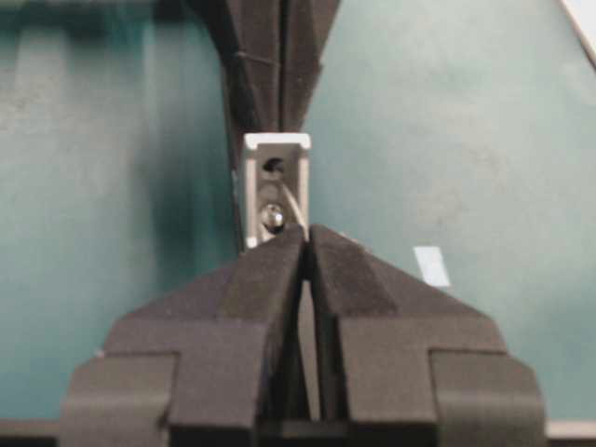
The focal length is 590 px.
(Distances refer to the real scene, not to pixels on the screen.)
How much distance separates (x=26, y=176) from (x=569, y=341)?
19.8 cm

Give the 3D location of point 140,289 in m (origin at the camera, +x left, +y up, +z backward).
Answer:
(0.036, -0.017, -0.143)

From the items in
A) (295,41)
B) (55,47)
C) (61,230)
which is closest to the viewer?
(295,41)

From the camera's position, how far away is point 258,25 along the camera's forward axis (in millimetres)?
177

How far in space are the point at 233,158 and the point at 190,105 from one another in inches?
2.51

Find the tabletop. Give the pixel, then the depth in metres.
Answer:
(113,186), 0.227 metres

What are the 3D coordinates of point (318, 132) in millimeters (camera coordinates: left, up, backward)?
(-13, 38, -261)

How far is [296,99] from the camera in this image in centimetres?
18.1

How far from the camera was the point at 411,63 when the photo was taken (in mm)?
299

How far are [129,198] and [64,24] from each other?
106 mm

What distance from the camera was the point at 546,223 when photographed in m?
0.252

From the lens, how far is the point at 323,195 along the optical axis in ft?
0.794

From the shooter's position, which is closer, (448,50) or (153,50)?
(153,50)

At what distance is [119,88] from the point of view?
256 mm

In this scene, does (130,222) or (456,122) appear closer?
(130,222)

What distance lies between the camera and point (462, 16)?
330mm

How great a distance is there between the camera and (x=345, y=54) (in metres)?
0.295

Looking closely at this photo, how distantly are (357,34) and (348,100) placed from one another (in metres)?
0.049
